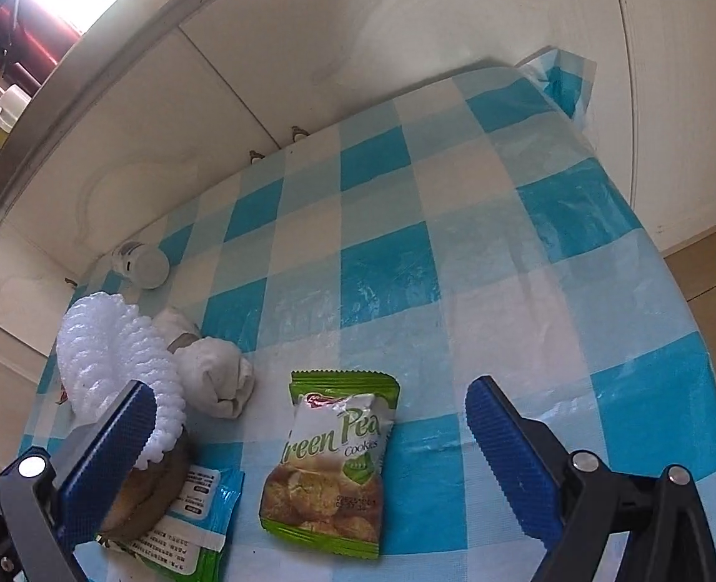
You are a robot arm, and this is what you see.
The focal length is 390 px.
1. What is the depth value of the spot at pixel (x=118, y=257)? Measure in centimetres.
approx. 31.1 cm
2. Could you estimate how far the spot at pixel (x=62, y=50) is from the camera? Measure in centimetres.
approx. 49.4 cm
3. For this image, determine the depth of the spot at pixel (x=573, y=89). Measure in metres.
approx. 0.277 m
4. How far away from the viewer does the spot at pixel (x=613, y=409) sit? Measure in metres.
approx. 0.118 m
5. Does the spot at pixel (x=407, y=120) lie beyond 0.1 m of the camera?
yep
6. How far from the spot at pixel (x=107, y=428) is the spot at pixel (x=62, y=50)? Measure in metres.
approx. 0.859 m
